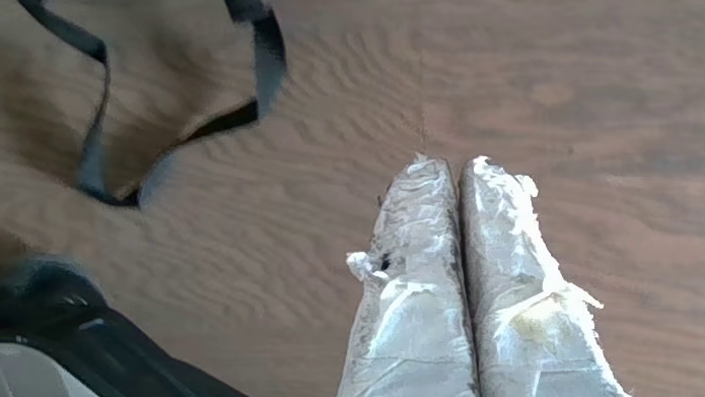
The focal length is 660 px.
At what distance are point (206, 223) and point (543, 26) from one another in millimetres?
335

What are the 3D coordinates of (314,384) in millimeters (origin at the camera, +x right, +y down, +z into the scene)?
(-33, 169, 593)

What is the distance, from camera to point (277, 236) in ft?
1.911

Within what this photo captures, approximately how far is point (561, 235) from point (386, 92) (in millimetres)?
193

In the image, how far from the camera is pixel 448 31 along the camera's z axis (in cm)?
54.8

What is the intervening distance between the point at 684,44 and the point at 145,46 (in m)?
0.453

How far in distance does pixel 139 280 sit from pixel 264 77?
0.726 ft

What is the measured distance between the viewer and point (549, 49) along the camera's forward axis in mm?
537

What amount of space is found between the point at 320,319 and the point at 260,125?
0.178 m

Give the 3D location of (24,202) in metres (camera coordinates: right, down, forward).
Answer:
(-0.295, 0.005, 0.612)

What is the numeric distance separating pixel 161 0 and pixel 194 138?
0.392 ft

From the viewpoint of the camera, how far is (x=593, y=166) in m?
0.541

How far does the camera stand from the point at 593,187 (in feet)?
1.782

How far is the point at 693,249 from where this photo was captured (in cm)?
53.7

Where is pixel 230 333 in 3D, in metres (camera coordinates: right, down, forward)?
(-0.109, 0.123, 0.598)

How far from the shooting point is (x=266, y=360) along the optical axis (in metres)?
0.596

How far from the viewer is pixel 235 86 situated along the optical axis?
0.574 meters

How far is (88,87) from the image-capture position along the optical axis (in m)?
0.593
